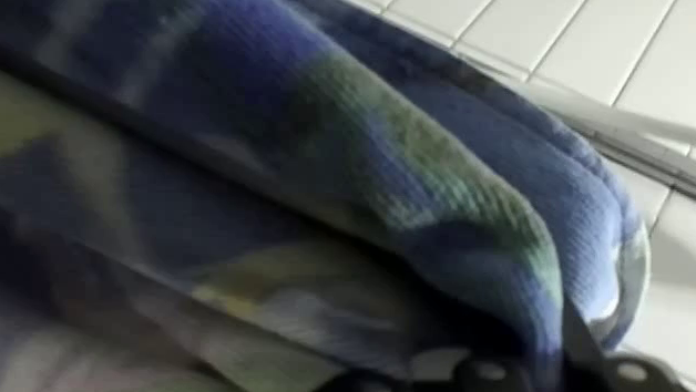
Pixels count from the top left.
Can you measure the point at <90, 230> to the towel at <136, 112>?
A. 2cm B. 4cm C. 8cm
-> A. 2cm
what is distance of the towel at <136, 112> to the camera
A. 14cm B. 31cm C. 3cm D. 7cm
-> A. 14cm
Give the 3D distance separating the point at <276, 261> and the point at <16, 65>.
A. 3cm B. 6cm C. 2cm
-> B. 6cm
